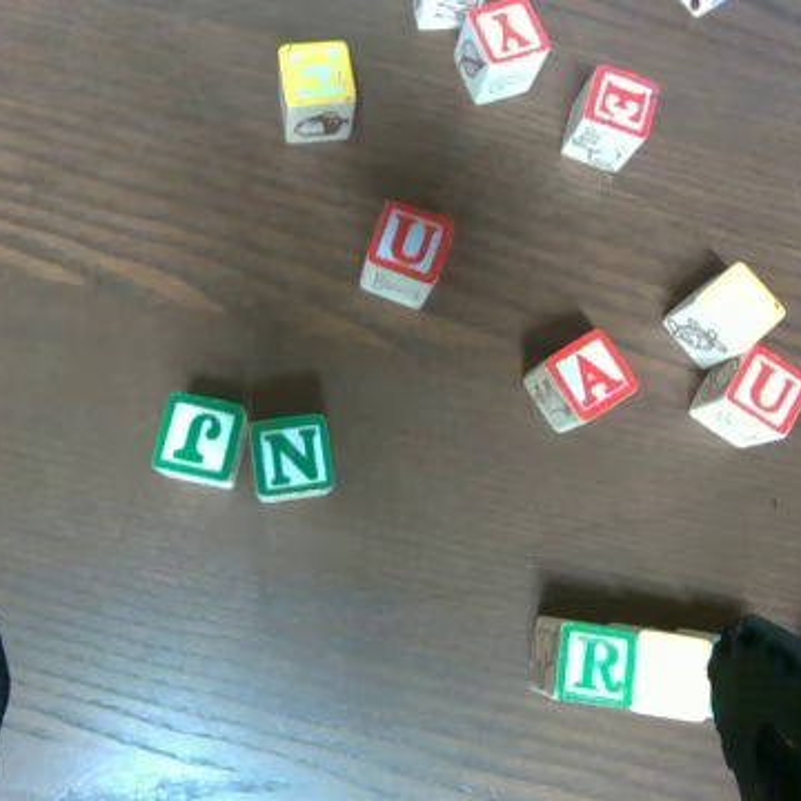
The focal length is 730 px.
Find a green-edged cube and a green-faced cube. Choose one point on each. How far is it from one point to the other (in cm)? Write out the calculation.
Green-edged cube: pixel (581, 655), depth ≈ 26.9 cm
Green-faced cube: pixel (201, 426), depth ≈ 27.3 cm
Gap across the image ≈ 16.6 cm
Depth gap = 27.3 - 26.9 = 0.4 cm
Distance = √(gap across the image² + depth gap²) = √(16.6² + 0.4²) = 16.6 cm
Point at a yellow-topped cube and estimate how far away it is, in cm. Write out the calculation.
Position in the image: (314, 78)
Opposite edges: (281, 93), (354, 93)
Size in pixels = 354 - 281 = 73 px
Actual size ≈ 3.1 cm
Distance from the camera = focal length × actual size / size in pixels = 730 × 3.1 / 73 = 31.0 cm
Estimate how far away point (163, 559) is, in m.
0.29
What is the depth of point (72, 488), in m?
0.29
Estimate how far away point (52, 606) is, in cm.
28.5
